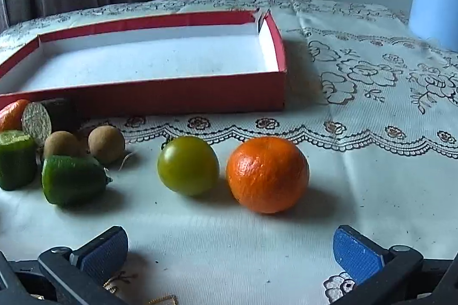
- If the photo is cropped starting at the lower edge, would the light blue kettle at (453, 14) be removed before the yellow-green round fruit at (187, 162)?
[a] no
[b] yes
- a
- In a left-to-right scan of the image, is the light blue kettle at (453, 14) met after or before the midpoint?
[a] after
[b] before
- a
- If the yellow-green round fruit at (187, 162) and the light blue kettle at (453, 14) exchange spots in this image, where does the light blue kettle at (453, 14) sit relative to the yellow-green round fruit at (187, 162), left or right?
[a] left
[b] right
- a
- If a fog effect that thickens with distance were added to this image, which of the light blue kettle at (453, 14) or the yellow-green round fruit at (187, 162) would look more washed out?
[a] the yellow-green round fruit
[b] the light blue kettle
- b
